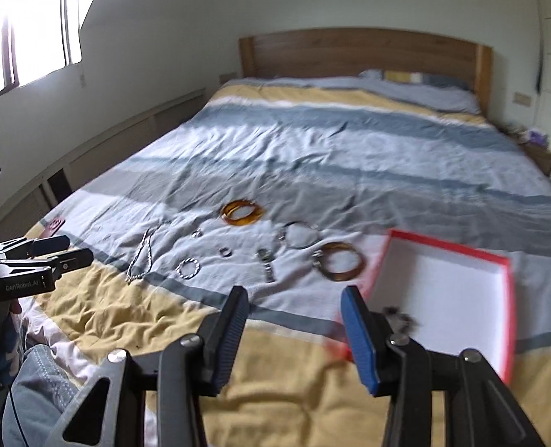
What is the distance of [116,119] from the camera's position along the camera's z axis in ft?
4.374

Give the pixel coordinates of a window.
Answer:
(28, 29)

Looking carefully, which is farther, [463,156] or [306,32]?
[306,32]

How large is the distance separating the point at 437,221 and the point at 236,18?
2.067m

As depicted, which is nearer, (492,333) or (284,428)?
(284,428)

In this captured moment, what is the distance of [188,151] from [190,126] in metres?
0.386

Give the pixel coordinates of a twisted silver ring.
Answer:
(188, 269)

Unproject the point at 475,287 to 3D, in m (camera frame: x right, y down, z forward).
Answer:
(0.293, 0.096, 0.283)

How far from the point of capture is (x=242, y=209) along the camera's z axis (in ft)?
1.723

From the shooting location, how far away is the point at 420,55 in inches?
47.14

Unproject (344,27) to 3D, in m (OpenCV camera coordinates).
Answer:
(0.433, -1.328, 1.299)

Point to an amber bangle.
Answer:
(243,212)

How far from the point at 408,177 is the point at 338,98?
85.5 centimetres

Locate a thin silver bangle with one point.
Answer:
(300, 233)

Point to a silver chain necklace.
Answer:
[142, 258]

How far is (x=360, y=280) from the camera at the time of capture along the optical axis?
0.346 meters

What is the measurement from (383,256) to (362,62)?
160.4 centimetres

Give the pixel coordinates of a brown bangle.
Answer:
(340, 266)

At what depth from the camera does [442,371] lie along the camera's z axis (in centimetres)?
5.8

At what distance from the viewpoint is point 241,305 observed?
0.107 m

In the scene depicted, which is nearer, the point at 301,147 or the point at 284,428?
the point at 284,428

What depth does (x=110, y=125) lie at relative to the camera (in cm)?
130.8

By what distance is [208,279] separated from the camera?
383 millimetres
